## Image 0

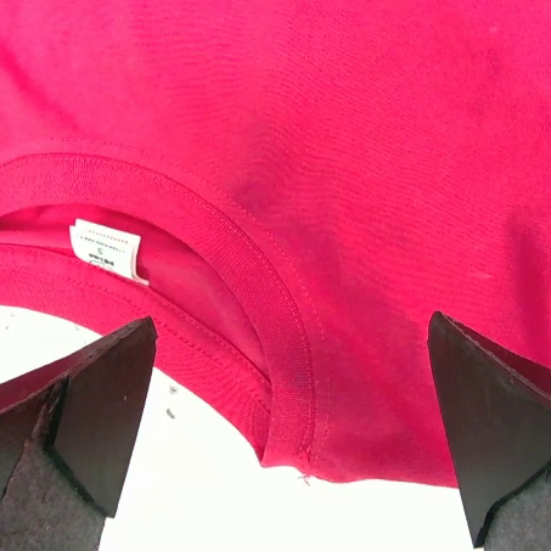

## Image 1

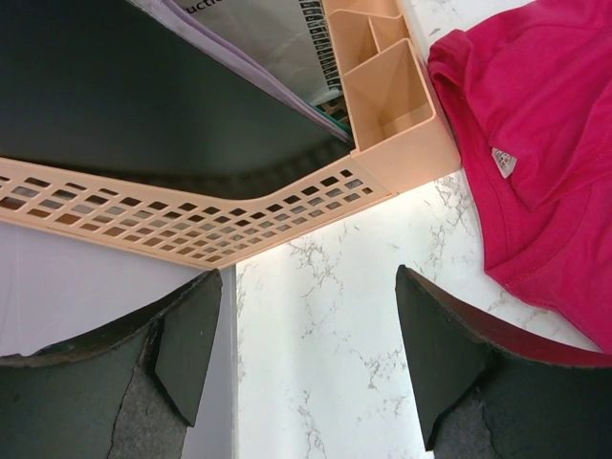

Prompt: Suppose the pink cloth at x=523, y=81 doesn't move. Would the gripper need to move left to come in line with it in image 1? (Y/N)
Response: N.

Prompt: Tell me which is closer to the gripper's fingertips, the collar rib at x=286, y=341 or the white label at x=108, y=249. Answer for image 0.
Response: collar rib

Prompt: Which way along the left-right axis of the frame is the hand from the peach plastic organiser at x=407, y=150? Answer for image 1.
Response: left

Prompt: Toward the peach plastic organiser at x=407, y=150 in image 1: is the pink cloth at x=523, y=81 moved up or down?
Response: down

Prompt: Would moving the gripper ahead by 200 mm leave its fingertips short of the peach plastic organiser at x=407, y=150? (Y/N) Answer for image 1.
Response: N.

